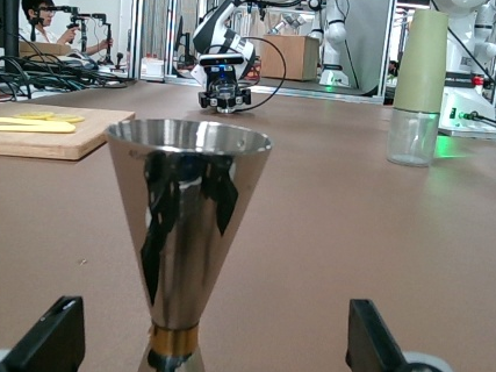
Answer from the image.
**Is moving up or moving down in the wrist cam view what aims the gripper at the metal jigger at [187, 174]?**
up

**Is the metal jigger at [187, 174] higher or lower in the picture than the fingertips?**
higher

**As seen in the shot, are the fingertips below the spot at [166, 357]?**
no

